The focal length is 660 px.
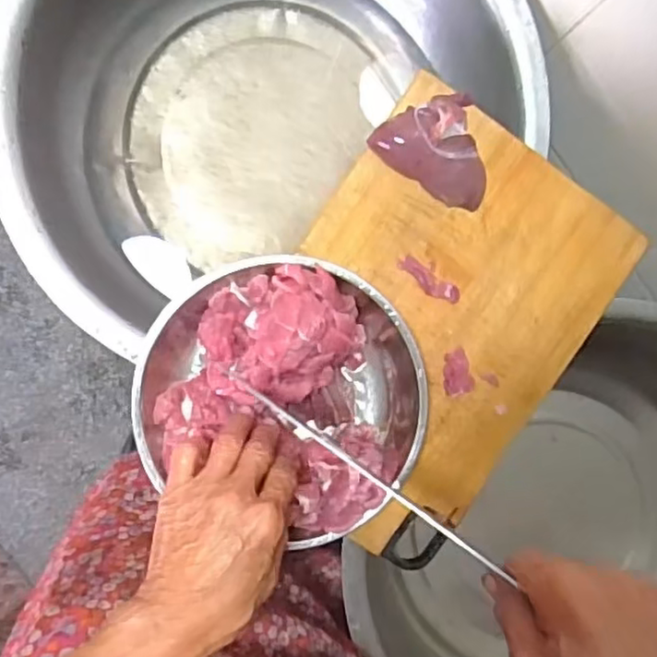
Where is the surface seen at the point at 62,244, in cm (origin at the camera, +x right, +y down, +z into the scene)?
(-22.2, -7.0, 54.6)

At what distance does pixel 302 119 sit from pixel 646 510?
528mm

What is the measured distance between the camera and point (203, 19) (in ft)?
2.02

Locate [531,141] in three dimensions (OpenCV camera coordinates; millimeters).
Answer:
(168, -154, 555)

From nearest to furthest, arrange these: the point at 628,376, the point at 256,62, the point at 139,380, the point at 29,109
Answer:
the point at 139,380 → the point at 29,109 → the point at 256,62 → the point at 628,376

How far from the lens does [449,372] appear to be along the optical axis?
20.32 inches

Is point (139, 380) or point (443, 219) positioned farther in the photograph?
point (443, 219)

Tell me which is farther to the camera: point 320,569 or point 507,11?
point 320,569

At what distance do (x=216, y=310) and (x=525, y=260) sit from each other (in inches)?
9.68

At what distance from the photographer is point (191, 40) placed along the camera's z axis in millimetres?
616

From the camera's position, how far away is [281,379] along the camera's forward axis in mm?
472

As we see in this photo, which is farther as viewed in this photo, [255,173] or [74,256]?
[255,173]

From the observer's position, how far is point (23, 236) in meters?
0.49

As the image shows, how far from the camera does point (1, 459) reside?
1113 mm

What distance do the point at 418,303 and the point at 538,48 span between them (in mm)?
234

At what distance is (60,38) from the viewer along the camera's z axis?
530 millimetres

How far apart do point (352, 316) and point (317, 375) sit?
0.169 feet

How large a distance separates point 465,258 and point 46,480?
0.91 metres

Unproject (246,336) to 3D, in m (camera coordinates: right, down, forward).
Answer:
(-0.058, 0.006, 0.467)

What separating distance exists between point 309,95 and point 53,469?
814 millimetres

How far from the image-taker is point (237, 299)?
476 millimetres

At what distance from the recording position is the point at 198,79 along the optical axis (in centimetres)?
62.1

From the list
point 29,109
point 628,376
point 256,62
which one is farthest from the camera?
point 628,376
